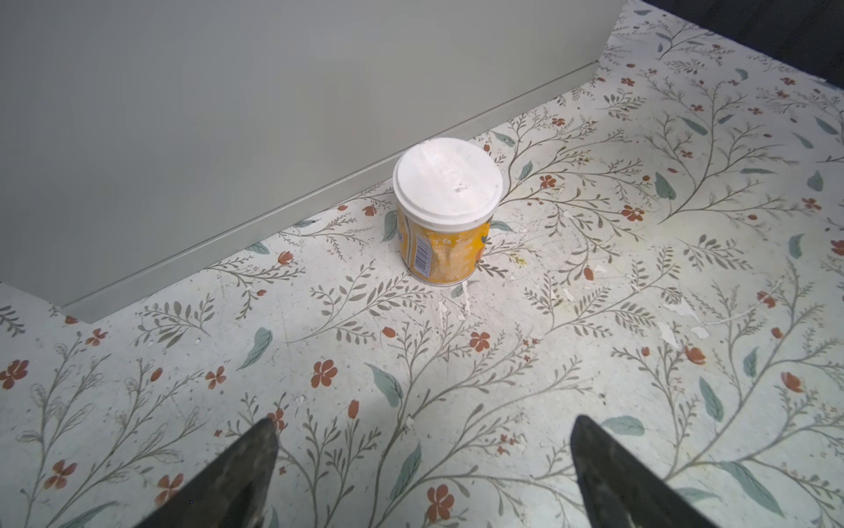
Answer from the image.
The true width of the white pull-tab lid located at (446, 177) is 0.06 m.
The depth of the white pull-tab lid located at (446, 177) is 0.17 m.
